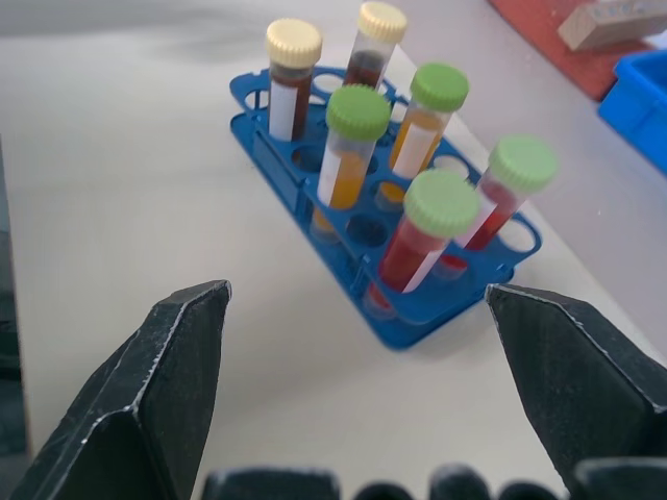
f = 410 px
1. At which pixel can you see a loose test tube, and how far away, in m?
I can't see the loose test tube here.
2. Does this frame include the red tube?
Yes.
